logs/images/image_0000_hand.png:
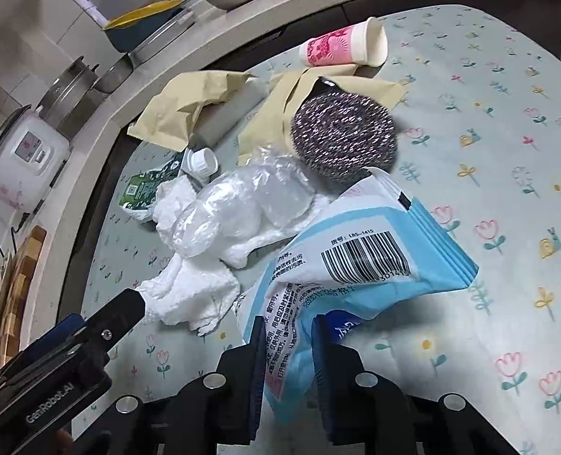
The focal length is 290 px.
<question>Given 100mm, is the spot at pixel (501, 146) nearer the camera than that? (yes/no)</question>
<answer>no</answer>
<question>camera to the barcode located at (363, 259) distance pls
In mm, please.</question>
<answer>Depth: 98mm.</answer>
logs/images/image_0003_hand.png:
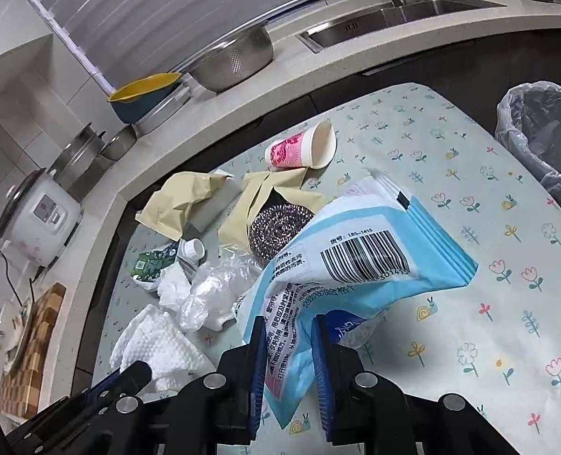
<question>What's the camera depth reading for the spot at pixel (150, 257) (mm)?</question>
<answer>Close to 418mm.</answer>
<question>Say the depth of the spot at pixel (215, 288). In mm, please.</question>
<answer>The camera is 274mm from the spot at pixel (215, 288).</answer>
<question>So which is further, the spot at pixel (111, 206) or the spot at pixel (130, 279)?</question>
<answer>The spot at pixel (111, 206) is farther.</answer>
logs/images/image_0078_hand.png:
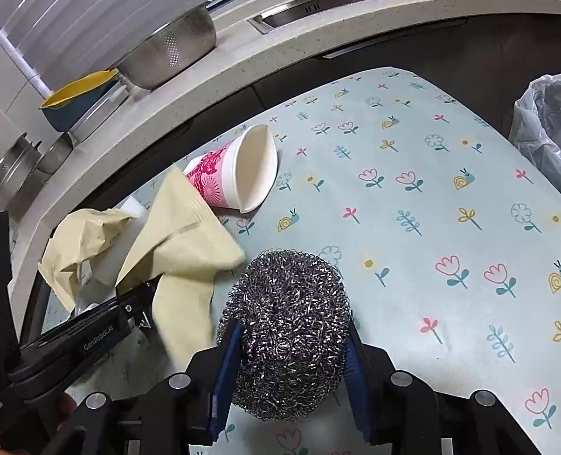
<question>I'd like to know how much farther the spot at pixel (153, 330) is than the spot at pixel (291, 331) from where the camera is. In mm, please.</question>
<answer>Roughly 112mm farther from the camera.</answer>
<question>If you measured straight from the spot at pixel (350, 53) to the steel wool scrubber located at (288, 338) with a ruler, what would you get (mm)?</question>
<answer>Approximately 430mm.</answer>
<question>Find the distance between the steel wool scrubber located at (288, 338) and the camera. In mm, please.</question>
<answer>Approximately 104mm.</answer>
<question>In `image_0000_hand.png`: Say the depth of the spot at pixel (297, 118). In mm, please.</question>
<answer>Roughly 199mm from the viewpoint.</answer>
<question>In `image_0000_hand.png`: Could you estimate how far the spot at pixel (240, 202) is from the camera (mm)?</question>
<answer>185mm or so.</answer>
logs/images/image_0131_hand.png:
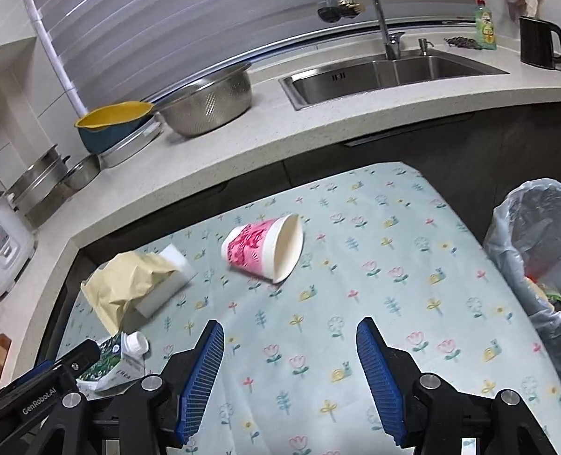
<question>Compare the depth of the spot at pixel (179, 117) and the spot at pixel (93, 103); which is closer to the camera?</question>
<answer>The spot at pixel (179, 117) is closest.</answer>
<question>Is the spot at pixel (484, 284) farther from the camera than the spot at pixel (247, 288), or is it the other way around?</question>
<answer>I think the spot at pixel (247, 288).</answer>
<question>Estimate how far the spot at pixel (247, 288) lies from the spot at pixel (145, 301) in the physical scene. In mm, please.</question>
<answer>approx 143mm</answer>
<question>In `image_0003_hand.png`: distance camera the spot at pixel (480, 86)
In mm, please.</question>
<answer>I'd estimate 503mm.</answer>
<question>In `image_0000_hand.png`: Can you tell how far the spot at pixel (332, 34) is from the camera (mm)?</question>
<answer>257mm or so.</answer>
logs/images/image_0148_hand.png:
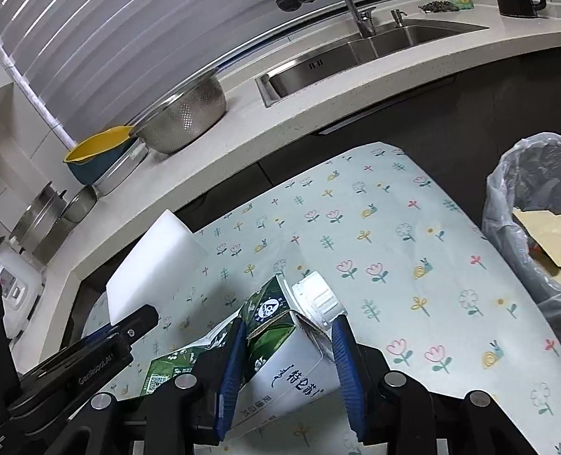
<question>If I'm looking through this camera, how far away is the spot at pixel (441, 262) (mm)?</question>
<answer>219mm, roughly.</answer>
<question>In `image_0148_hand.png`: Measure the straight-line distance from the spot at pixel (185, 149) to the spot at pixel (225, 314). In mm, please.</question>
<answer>448mm or so.</answer>
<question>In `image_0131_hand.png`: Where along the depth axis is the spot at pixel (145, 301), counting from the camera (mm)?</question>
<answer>The depth is 346mm.</answer>
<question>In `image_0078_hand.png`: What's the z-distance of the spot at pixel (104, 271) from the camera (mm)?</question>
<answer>I'd estimate 279mm.</answer>
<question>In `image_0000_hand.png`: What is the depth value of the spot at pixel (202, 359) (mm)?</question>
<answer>It's about 193mm away.</answer>
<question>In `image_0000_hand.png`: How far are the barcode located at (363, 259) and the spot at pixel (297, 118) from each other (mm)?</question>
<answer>About 137mm apart.</answer>
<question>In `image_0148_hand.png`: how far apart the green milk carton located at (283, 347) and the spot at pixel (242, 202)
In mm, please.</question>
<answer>437mm</answer>
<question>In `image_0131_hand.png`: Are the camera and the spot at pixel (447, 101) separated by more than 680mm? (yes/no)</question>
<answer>no</answer>
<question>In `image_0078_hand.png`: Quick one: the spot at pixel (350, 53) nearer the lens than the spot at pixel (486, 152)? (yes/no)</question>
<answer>no</answer>
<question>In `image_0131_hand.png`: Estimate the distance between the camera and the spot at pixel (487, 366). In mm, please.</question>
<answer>Looks like 175mm.</answer>
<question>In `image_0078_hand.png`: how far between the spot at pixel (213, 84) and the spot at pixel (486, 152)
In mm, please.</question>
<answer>My estimate is 359mm.</answer>
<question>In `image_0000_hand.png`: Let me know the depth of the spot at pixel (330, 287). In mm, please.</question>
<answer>It's roughly 110mm from the lens.</answer>
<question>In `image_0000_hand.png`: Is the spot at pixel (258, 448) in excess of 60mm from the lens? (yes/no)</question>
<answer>yes</answer>
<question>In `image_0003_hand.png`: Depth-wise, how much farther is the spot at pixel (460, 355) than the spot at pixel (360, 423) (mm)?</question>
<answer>Around 107mm deeper.</answer>
